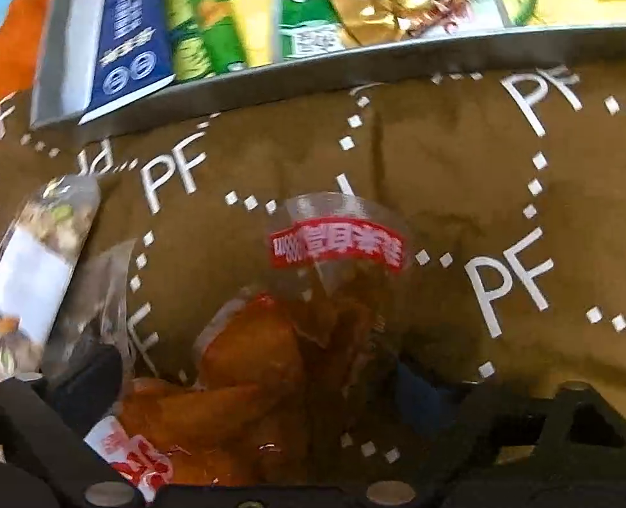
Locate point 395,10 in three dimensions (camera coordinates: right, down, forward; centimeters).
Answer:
(3.3, -8.9, 15.9)

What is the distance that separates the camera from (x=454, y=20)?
159 millimetres

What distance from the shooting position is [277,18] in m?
0.18

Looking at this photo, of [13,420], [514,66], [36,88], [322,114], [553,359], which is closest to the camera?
[13,420]

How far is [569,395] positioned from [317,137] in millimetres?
126

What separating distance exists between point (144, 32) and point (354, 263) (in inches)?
5.45

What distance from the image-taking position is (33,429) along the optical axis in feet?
0.22

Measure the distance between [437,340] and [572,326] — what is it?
4.3cm

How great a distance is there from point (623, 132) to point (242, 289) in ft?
0.48

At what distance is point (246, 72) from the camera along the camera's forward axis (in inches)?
6.42

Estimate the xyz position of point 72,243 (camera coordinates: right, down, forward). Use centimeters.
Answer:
(-9.9, -0.4, 17.9)

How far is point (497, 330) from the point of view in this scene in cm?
13.5

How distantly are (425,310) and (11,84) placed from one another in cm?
25.6

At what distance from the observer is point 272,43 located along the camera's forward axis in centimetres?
18.5

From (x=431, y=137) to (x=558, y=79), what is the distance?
0.05 metres

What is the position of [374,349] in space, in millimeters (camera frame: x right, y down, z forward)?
(19, 29, 141)

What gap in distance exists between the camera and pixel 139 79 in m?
0.18

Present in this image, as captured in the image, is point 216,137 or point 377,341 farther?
point 216,137

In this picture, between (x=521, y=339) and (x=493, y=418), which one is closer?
(x=493, y=418)

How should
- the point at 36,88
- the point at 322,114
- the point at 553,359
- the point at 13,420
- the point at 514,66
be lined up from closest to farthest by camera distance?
the point at 13,420 < the point at 553,359 < the point at 514,66 < the point at 322,114 < the point at 36,88

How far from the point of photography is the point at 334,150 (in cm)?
17.1

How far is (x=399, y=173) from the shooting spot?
0.16 metres

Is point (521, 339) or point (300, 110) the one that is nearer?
point (521, 339)
